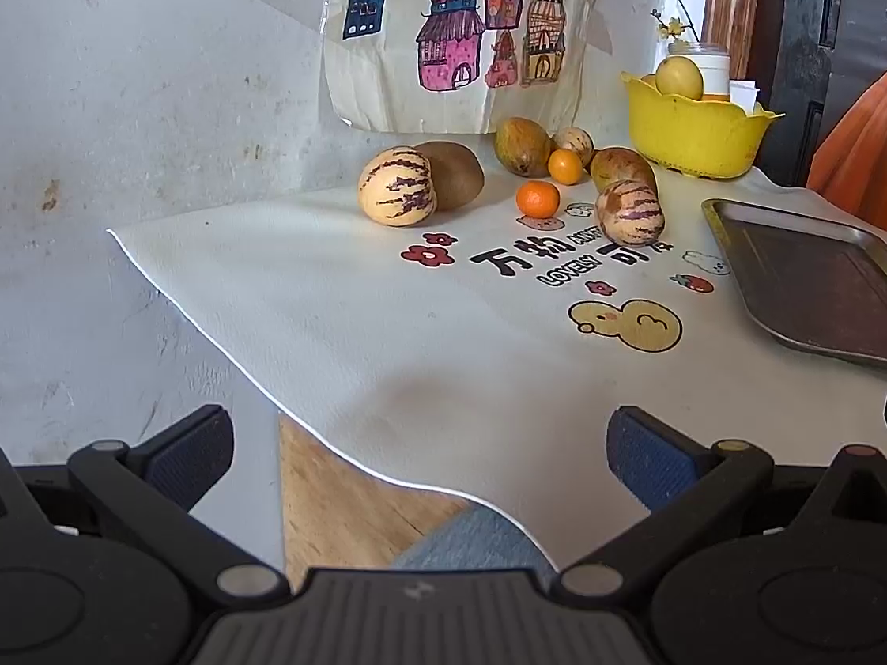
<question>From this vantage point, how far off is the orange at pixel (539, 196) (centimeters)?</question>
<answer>43.4</answer>
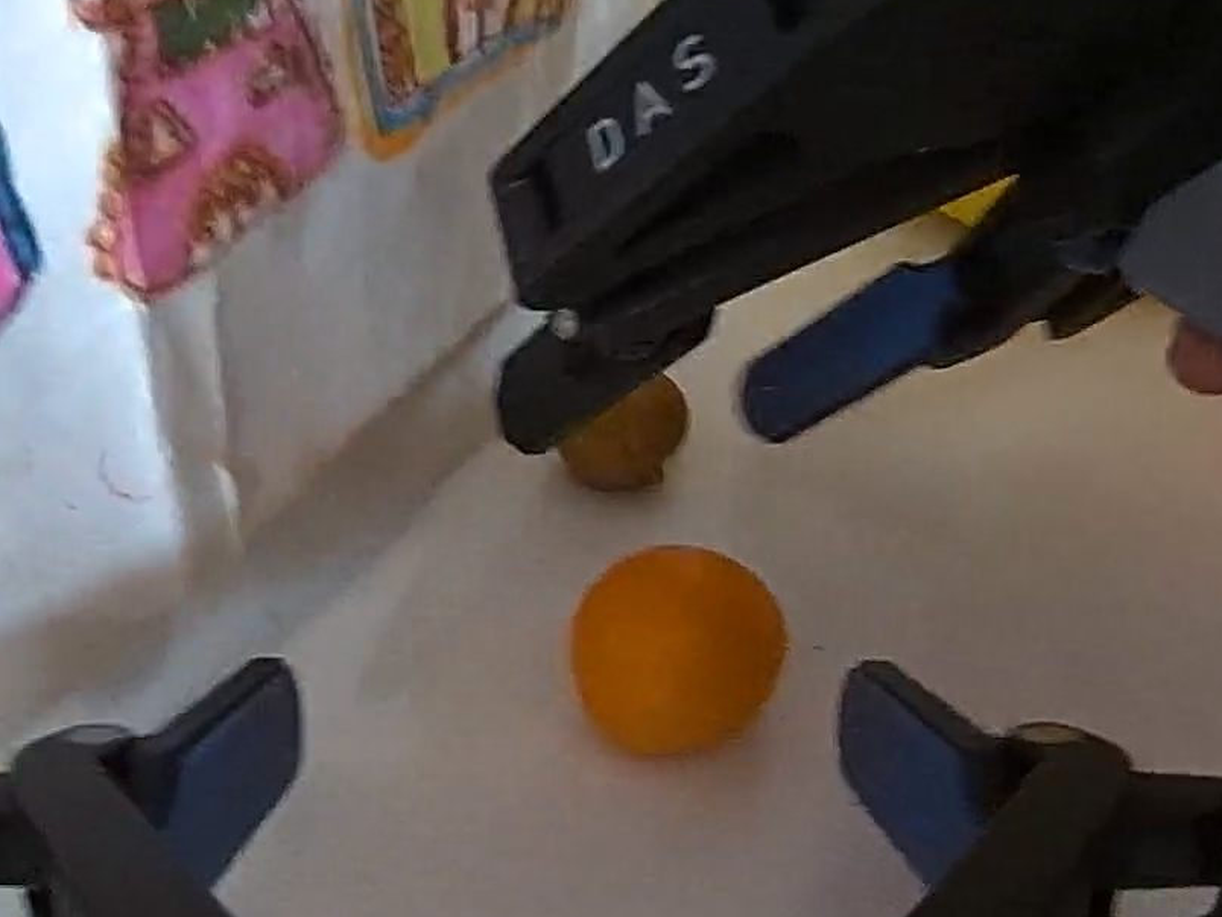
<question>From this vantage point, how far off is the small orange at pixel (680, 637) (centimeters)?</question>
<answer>16.6</answer>
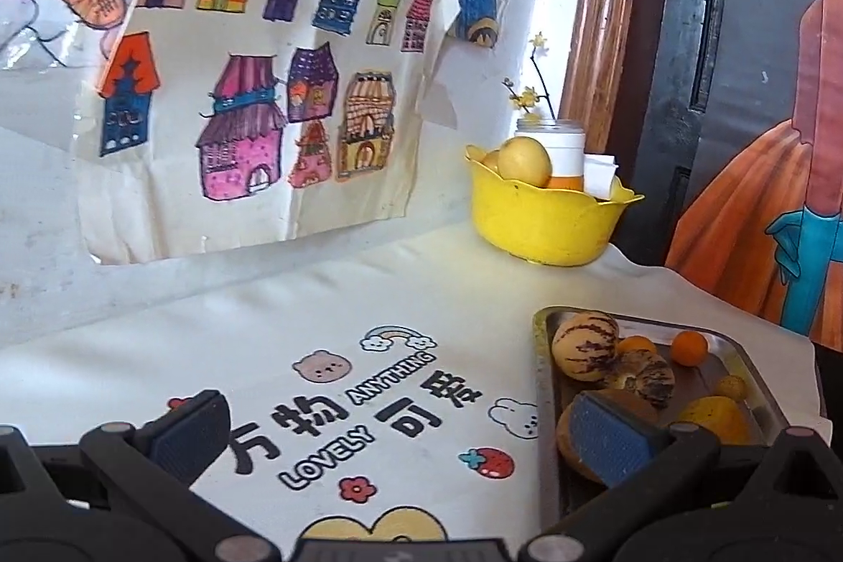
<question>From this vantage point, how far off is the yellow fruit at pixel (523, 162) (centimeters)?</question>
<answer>51.8</answer>
